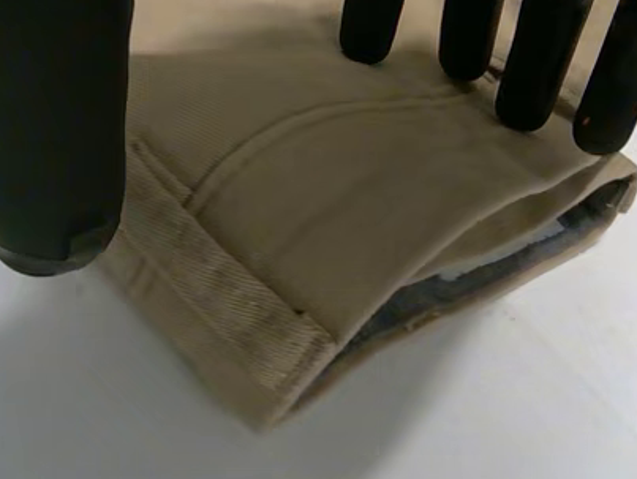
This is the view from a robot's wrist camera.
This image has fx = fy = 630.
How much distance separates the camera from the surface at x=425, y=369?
~6.1 inches
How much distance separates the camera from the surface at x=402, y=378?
~5.9 inches
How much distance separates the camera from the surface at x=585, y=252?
~8.7 inches
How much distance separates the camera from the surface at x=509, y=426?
~6.1 inches
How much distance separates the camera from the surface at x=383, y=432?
~5.5 inches
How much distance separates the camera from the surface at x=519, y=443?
~6.0 inches
